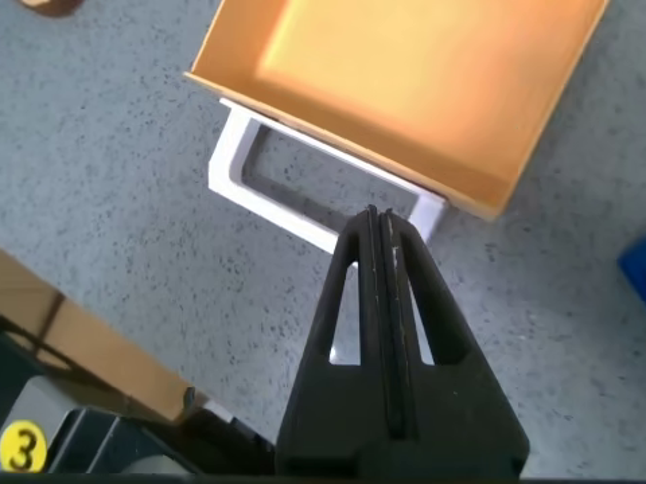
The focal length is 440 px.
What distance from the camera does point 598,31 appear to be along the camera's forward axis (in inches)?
9.87

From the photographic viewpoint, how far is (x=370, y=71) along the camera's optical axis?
283 millimetres

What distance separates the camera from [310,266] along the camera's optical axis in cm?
29.7

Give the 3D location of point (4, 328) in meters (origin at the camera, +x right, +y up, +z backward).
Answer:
(-0.304, -0.083, -0.427)

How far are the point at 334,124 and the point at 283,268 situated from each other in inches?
4.03

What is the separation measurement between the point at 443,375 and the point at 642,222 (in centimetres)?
23.5

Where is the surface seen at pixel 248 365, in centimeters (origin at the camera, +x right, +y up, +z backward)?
(-5.2, -8.6, -30.7)

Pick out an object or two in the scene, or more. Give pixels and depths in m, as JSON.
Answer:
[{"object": "handle", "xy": [304, 202], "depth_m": 0.301}]

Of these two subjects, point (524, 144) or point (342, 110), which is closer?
point (524, 144)

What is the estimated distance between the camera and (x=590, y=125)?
0.249 metres

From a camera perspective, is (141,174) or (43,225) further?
(43,225)

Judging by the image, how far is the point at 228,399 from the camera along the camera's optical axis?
0.311m

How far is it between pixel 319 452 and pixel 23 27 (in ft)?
1.544

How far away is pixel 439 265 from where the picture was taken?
0.271 m

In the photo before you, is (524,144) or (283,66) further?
(283,66)

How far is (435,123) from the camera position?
0.268 m

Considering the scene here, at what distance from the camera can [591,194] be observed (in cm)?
24.7

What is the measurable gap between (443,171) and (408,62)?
0.075 meters
